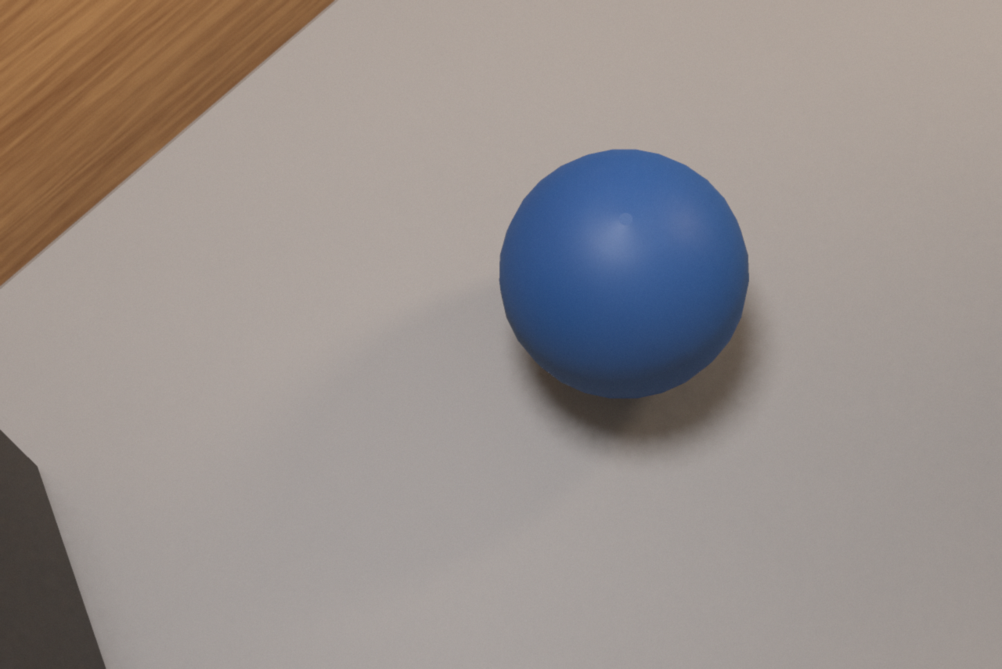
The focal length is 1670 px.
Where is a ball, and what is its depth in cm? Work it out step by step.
Pixel: (624, 273)
Opposite edges: (499, 274), (748, 274)
Span in the image = 748 - 499 = 249 px
Real span ≈ 6.5 cm
Distance = focal length * real span / span in the image = 1670 * 6.5 / 249 = 43.6 cm
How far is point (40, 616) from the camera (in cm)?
39.5
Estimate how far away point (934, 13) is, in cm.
51.1
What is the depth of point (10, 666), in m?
0.349
